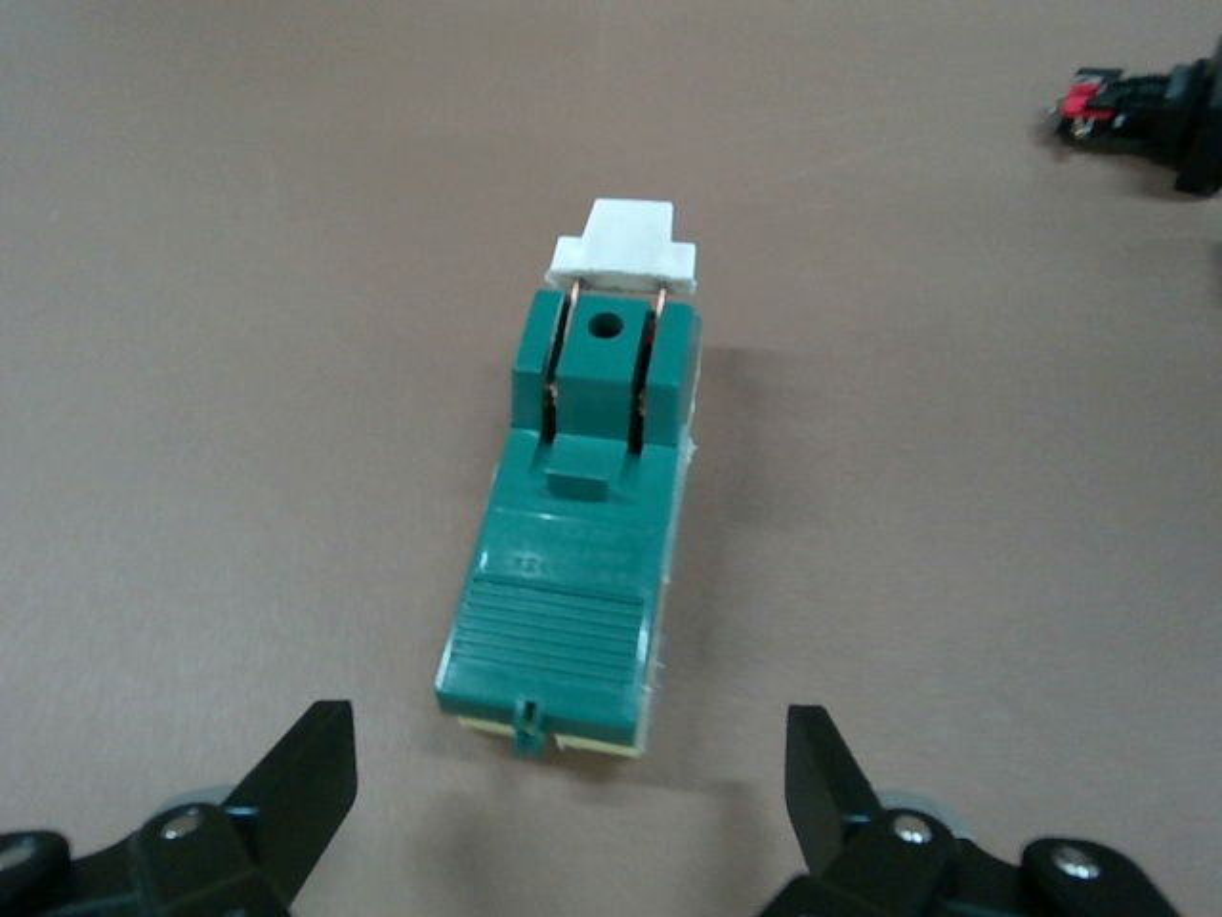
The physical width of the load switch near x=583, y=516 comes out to forty-four millimetres.
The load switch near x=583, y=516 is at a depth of one hundred seventy-two millimetres.
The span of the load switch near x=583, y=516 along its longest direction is one hundred forty millimetres.
